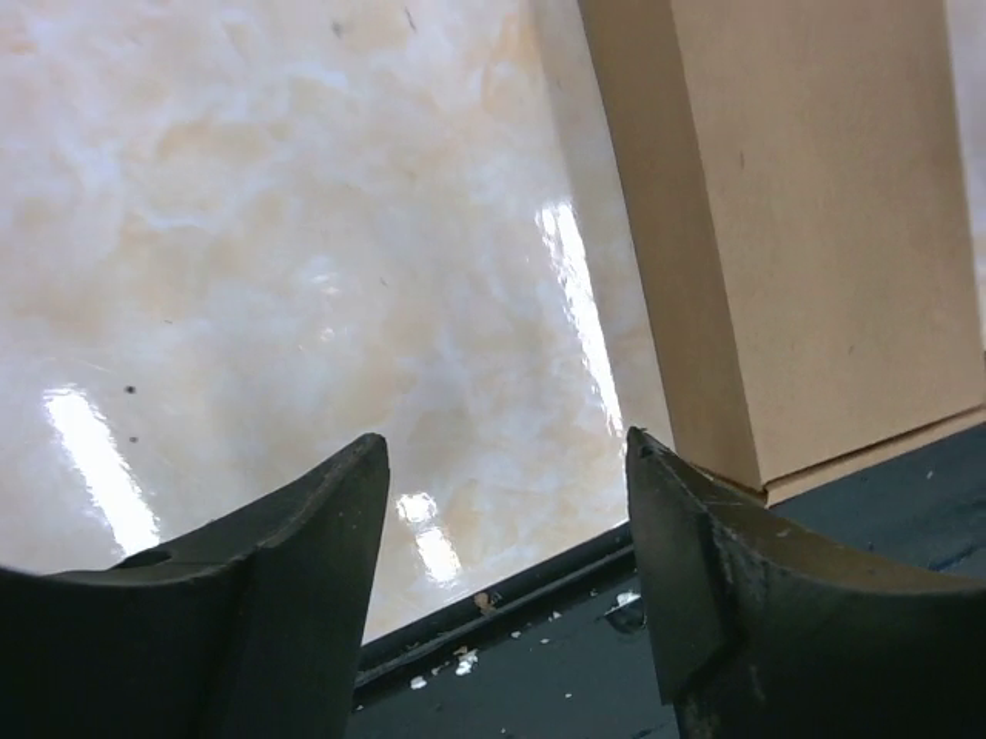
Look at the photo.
- axial distance tip to the cardboard at (786, 130) (cm): 8
- the cardboard at (786, 130) lateral side: right
